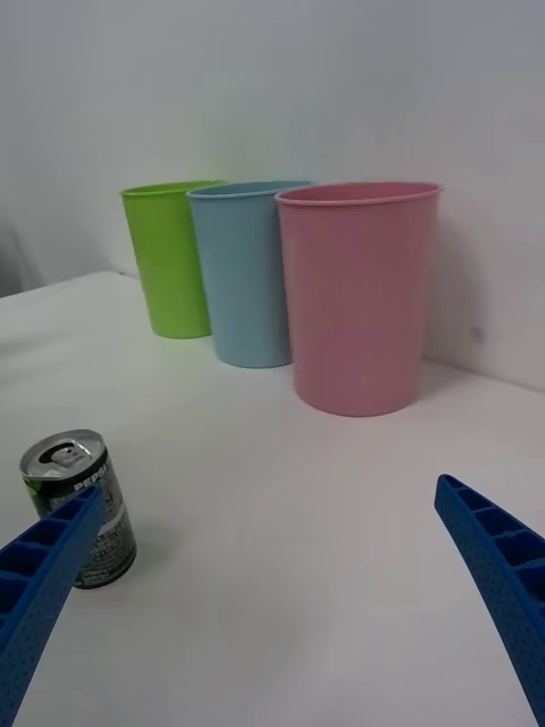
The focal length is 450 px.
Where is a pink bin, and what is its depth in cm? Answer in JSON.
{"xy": [358, 278], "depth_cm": 41.3}
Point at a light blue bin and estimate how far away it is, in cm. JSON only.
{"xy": [237, 239], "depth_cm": 52.1}
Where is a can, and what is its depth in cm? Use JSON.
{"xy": [53, 470], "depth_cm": 27.6}
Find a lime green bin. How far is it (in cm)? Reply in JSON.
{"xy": [159, 225], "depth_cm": 63.0}
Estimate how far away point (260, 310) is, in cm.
56.2
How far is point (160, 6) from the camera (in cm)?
68.5
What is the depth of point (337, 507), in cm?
36.8
